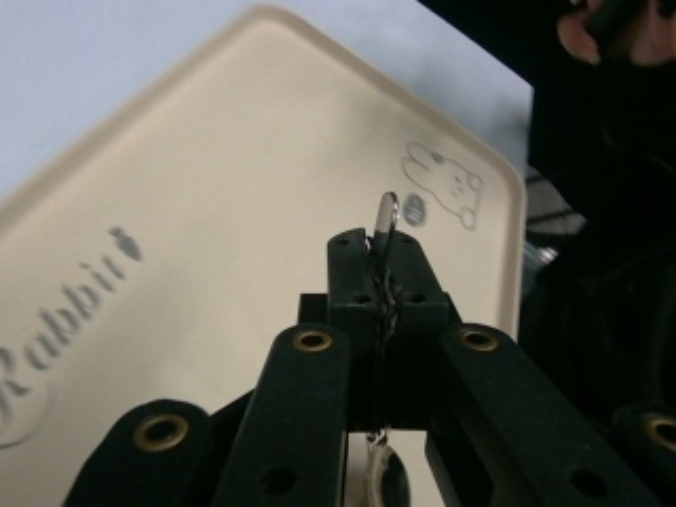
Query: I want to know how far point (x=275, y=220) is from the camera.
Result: 26.4 cm
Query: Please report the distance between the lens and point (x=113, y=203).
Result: 22.1 cm
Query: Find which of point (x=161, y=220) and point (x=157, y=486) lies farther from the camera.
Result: point (x=161, y=220)
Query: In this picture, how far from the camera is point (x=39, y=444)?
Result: 15.9 cm
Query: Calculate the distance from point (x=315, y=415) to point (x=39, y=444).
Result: 15.3 cm
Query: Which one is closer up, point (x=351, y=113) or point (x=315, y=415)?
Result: point (x=315, y=415)
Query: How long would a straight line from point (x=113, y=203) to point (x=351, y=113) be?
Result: 19.7 cm
